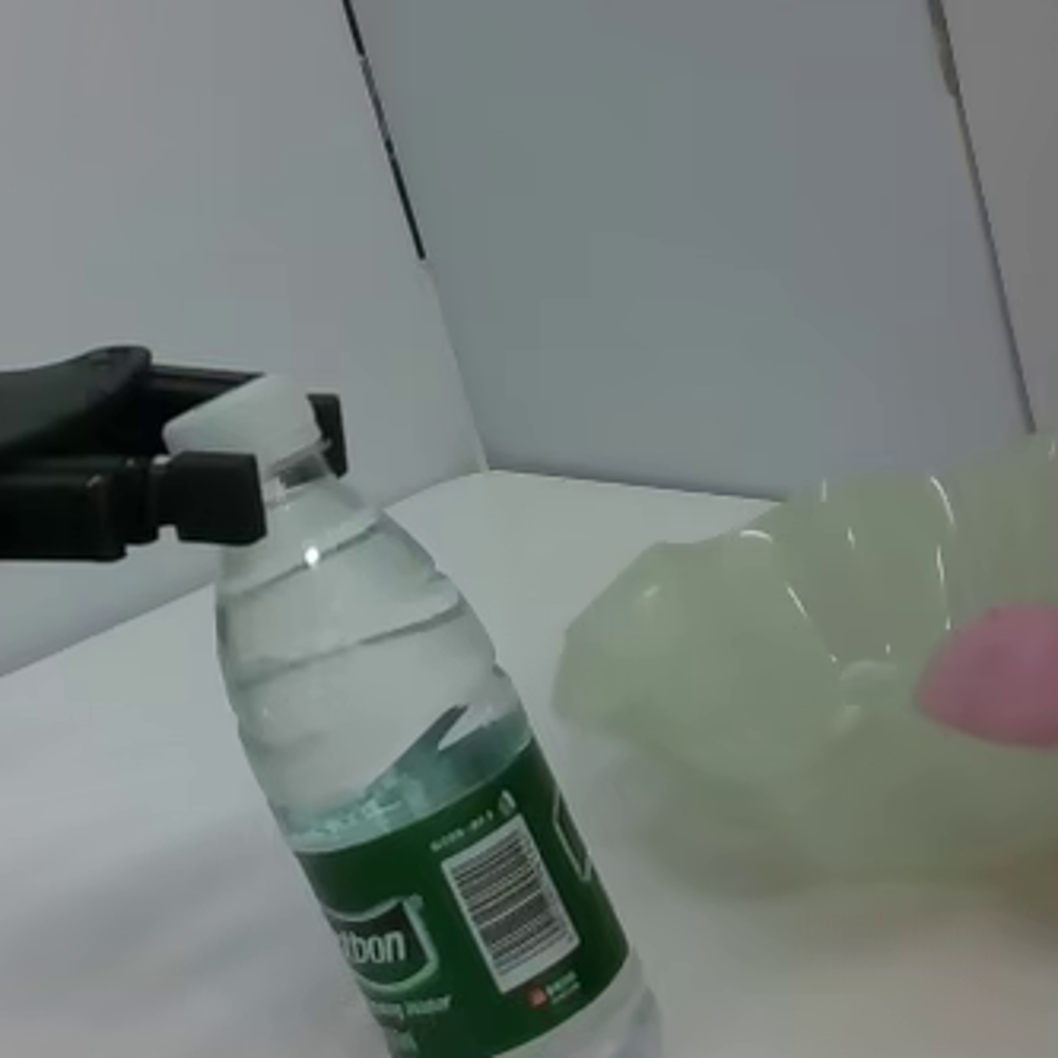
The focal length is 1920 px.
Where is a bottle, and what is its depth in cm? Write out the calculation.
Position in the image: (382, 729)
Edge pixels: (283, 830), (528, 723)
Size in the image = sqrt((528 - 283)^2 + (830 - 723)^2) = 267 px
True size: about 5.8 cm
Distance from the camera = focal length * true size / size in the image = 1920 * 5.8 / 267 = 41.7 cm
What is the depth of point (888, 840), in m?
0.493
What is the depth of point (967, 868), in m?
0.491
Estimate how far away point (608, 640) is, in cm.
58.8
